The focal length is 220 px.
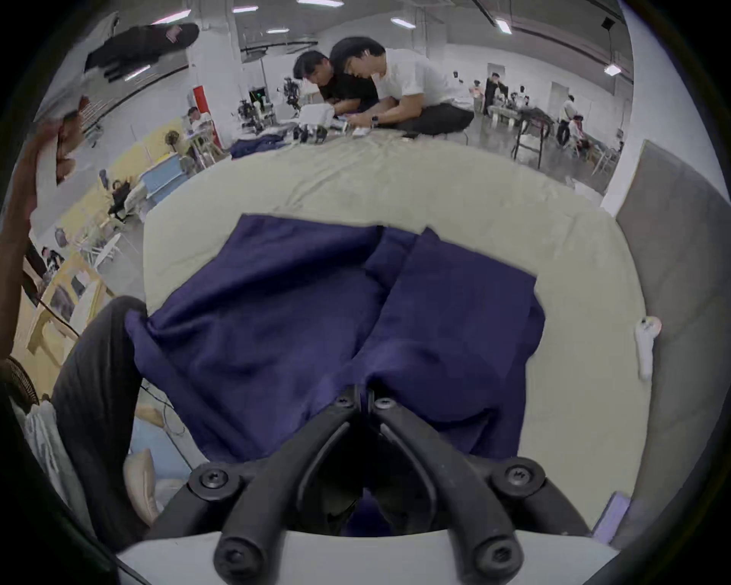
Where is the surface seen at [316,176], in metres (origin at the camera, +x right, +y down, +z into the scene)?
(-0.136, -0.321, 0.531)

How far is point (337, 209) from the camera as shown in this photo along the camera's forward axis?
1.361ft

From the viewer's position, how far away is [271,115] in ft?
9.083

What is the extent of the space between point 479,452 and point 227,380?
0.270m

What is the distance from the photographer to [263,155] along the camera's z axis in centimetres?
79.2

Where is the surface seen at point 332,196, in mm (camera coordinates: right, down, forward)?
(-73, -215, 449)

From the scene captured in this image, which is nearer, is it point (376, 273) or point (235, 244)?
point (376, 273)

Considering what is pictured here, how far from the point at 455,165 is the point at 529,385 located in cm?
61.0

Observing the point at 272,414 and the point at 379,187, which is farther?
the point at 379,187

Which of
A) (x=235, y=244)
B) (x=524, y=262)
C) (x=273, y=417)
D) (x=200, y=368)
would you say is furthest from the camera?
(x=235, y=244)

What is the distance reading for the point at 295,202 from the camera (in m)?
0.450

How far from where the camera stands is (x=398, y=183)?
470mm

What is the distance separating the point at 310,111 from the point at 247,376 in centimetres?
120.6

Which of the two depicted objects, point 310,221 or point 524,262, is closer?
point 524,262

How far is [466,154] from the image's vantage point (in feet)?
2.035

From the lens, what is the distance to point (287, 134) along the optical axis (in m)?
1.041

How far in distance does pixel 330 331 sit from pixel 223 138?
496.9cm

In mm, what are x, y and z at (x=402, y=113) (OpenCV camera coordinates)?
(177, -864, 798)

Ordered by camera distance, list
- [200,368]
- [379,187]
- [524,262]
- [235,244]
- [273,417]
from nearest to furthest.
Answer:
1. [273,417]
2. [200,368]
3. [524,262]
4. [235,244]
5. [379,187]

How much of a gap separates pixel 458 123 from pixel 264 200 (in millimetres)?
1097

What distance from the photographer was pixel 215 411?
0.172 meters

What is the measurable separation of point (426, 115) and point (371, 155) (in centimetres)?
58.7

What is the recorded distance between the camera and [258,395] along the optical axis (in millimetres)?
198
